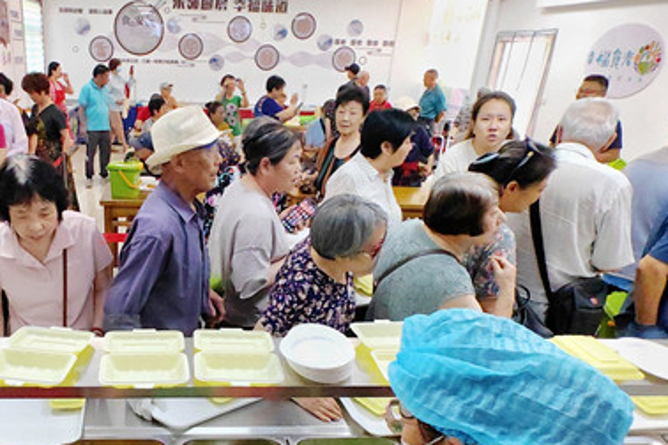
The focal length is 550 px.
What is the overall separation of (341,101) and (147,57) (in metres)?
11.2

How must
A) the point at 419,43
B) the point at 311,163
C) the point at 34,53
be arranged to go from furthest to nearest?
the point at 419,43 > the point at 34,53 > the point at 311,163

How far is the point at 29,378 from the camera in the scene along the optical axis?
1401 millimetres

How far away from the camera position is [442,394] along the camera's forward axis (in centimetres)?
112

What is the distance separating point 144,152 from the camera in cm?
614

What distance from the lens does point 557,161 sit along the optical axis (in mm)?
3289

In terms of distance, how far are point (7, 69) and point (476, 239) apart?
38.0 feet

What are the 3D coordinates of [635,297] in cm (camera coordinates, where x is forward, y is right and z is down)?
(322, 158, 42)

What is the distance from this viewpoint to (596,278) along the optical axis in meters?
3.41

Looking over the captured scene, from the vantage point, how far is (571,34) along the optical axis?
10.7 m

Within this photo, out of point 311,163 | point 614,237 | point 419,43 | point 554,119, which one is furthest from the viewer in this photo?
point 419,43

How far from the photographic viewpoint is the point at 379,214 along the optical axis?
7.21 ft

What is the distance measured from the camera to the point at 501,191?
304 centimetres

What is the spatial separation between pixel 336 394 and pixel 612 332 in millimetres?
3229

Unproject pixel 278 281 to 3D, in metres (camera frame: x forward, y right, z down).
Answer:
(2.39, -0.25, 0.26)

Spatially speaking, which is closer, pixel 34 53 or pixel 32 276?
pixel 32 276

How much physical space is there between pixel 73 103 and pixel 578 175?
13.9 metres

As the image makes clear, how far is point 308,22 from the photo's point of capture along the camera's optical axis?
1558 centimetres

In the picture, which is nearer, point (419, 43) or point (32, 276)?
point (32, 276)

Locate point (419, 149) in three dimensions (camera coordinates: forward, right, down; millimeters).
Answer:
(7941, 1103, -971)

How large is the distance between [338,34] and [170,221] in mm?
14575

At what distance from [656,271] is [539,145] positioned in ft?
2.86

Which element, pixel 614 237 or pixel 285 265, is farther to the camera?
pixel 614 237
